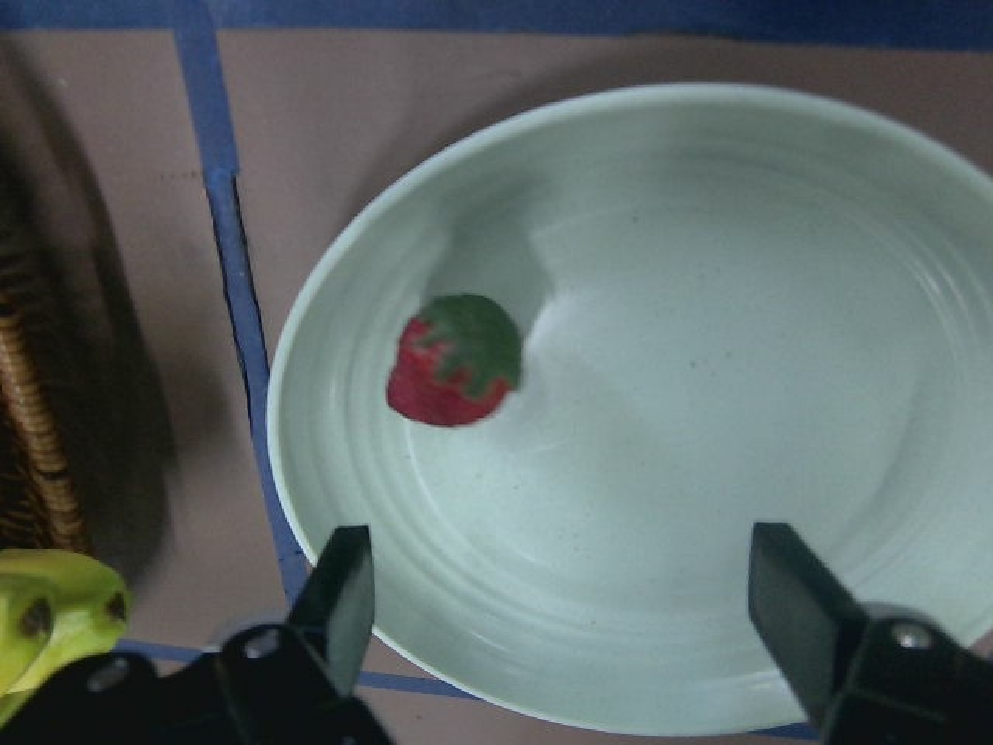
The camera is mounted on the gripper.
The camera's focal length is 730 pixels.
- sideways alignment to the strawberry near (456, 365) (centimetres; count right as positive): -2.4
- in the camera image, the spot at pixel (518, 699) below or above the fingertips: below
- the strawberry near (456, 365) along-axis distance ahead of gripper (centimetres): 1.9
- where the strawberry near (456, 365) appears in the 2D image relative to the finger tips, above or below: above
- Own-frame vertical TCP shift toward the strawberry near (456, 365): up
